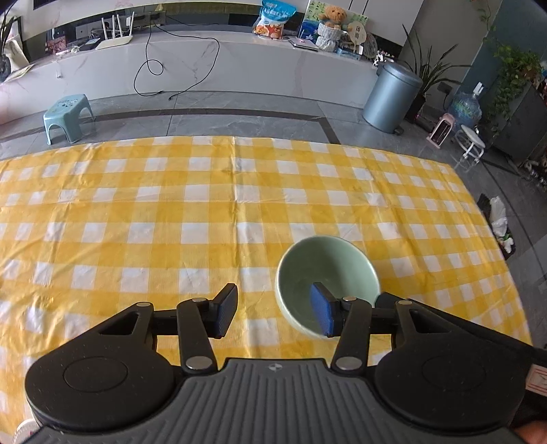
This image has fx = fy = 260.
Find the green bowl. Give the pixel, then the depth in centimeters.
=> (328, 269), 24.1 centimeters
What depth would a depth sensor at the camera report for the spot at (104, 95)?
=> 99.6 centimeters.
